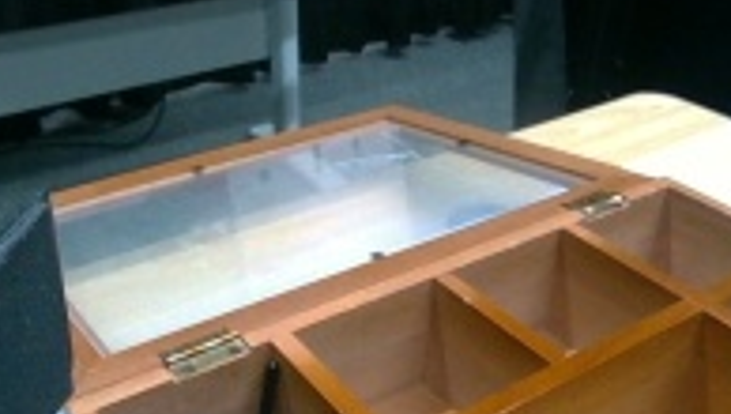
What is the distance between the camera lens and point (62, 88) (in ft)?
5.366

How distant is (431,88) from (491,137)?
182.0 cm

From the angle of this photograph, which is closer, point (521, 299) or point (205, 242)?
point (521, 299)

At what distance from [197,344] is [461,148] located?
217 millimetres

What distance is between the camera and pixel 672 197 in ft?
1.134

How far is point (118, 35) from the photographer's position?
165.1cm

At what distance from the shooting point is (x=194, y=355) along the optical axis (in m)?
0.247

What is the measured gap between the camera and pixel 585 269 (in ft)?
1.016

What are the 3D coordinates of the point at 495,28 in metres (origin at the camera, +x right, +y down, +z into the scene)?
(0.421, -0.578, 2.731)

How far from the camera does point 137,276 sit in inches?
12.59

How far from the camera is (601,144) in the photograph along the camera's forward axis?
54.5 cm

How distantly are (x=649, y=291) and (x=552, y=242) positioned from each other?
0.141 feet

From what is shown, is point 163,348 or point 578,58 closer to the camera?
point 163,348

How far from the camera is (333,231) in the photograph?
0.351 metres

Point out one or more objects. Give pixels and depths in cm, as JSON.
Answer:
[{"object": "hinge", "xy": [205, 359], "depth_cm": 24.6}]

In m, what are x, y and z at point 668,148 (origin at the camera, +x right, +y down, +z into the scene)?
(0.197, -0.037, 0.540)

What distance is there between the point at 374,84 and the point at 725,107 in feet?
3.671

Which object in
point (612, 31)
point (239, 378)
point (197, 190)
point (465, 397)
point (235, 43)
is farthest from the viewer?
point (235, 43)
